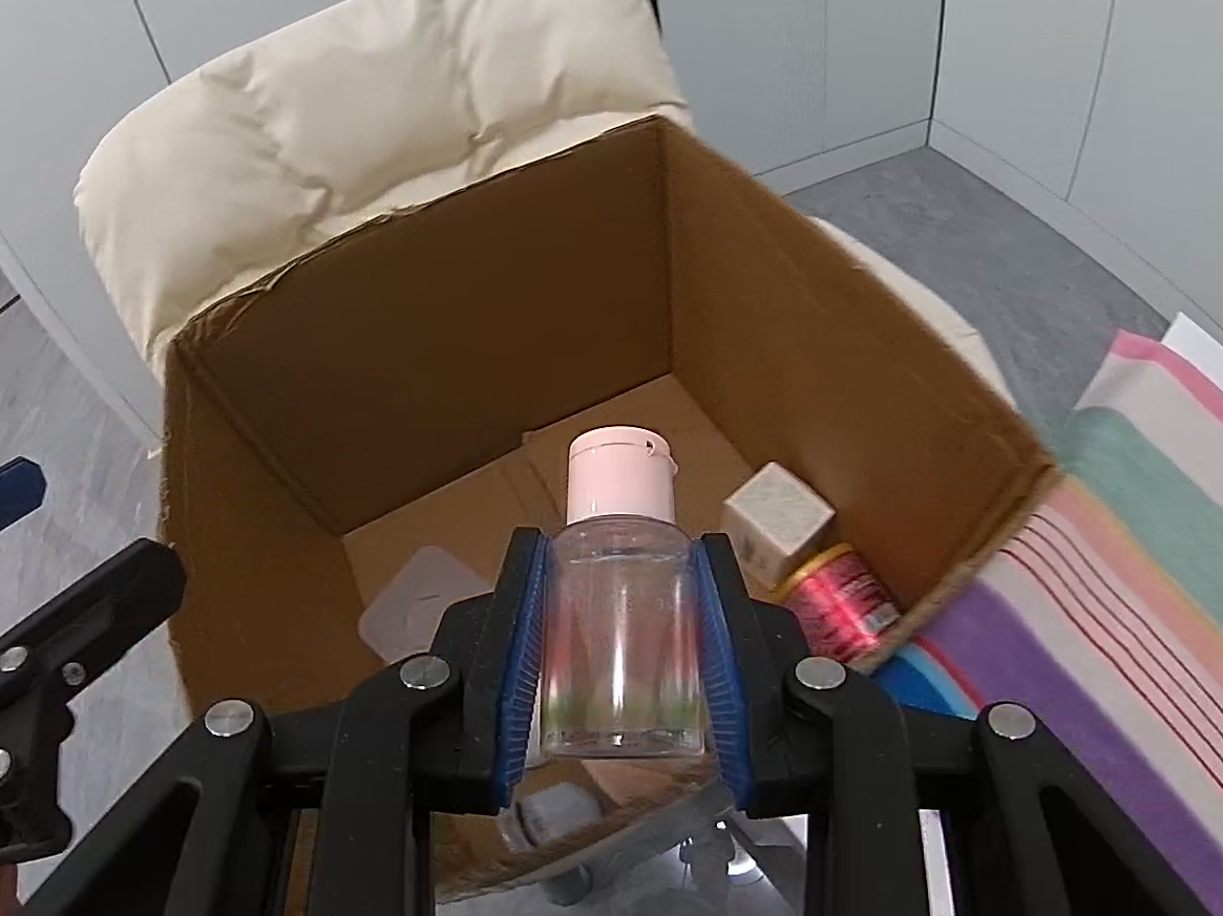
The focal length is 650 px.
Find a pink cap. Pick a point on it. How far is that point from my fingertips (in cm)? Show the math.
Where the fingertips would meet: at (616, 562), depth ≈ 12.9 cm
Pink cap: at (617, 468), depth ≈ 11.6 cm
Forward = object depth - fingertip depth = 11.6 - 12.9 = -1.3 cm
Right of the fingertips ≈ 0.0 cm
Down from the fingertips ≈ -2.1 cm
Distance = √(forward² + right² + down²) = √((-1.3)² + 0.0² + (-2.1)²) = 2.5 cm
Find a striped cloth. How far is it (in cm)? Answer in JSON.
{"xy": [1142, 615], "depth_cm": 27.4}
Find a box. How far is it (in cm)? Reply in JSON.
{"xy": [396, 392], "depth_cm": 37.4}
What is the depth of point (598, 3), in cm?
46.7
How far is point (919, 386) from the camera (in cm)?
24.4
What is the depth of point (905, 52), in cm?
121.4
